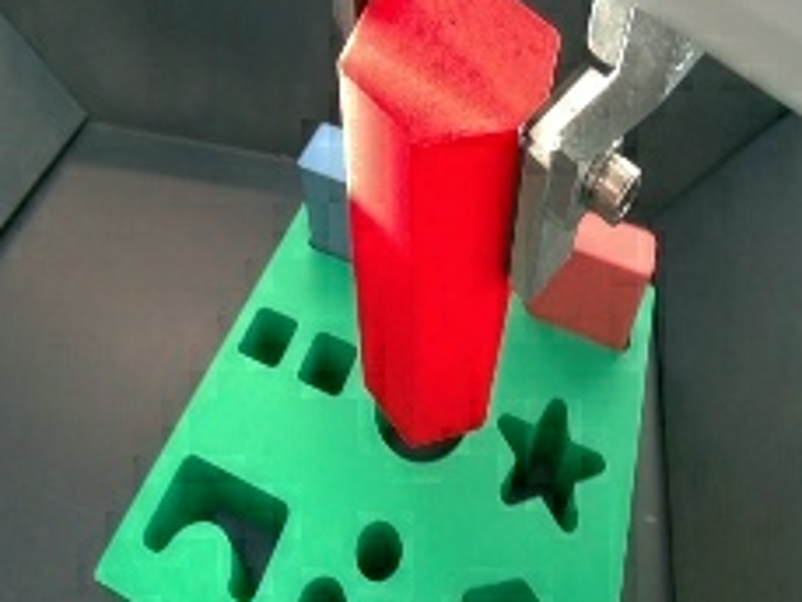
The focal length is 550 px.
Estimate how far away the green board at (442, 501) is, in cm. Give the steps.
Physical span ≈ 23.3 cm
Edge pixels: (170, 441), (625, 542)
Span in pixels = √((625 - 170)² + (542 - 441)²) = 466 px
Depth = focal length × physical span / span in pixels = 550 × 23.3 / 466 = 27.5 cm
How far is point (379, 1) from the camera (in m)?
0.14
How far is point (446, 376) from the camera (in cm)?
17.0
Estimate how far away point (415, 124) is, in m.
0.12
